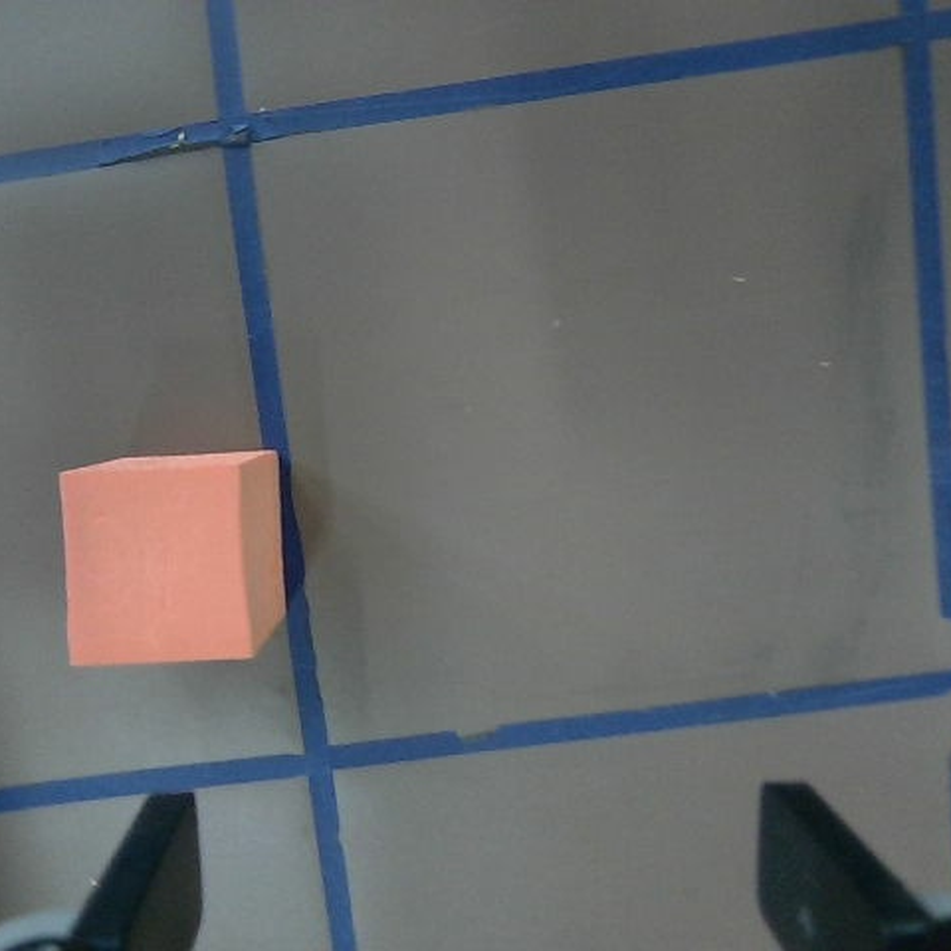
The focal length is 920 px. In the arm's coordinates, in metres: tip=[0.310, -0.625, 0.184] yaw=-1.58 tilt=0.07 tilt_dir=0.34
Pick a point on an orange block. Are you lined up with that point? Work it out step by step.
Orange block: at (173, 535)
Spot straight below the gripper: (453, 614)
Gap right in the image ≈ -0.087 m
Gap up in the image ≈ 0.038 m
Image right, in the arm's axes = (cos(yaw), sin(yaw)) = (cos(-1.58), sin(-1.58)) = (-0.009, -1.000)
Image up, in the arm's axes = (-sin(yaw), cos(yaw)) = (1.000, -0.009)
Move = gap right · image right + gap up · image up = -0.087 · (-0.009, -1.000) + 0.038 · (1.000, -0.009) = (0.039, 0.087) m
New position = tip + move = (0.310, -0.625) + (0.039, 0.087) = (0.349, -0.538) m
Length of the move = √(0.039² + 0.087²) = 0.095 m
Lined up (within 0.02 m)? 0.095 ≥ 0.02, so no
